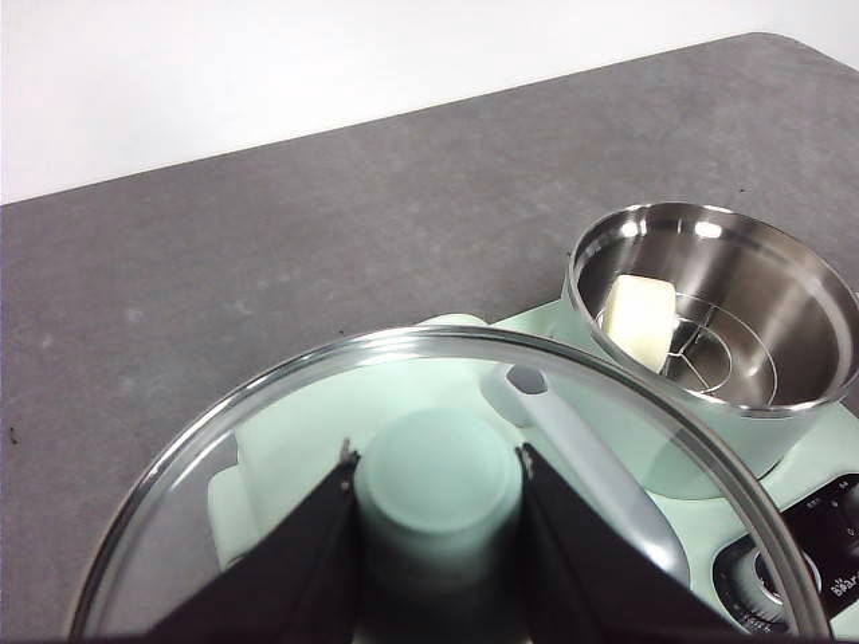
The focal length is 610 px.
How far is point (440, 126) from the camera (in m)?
0.70
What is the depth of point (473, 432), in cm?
11.2
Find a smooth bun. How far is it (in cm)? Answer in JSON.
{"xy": [636, 322], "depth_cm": 34.9}
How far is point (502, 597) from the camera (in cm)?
10.8
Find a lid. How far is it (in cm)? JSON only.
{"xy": [267, 443], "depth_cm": 17.1}
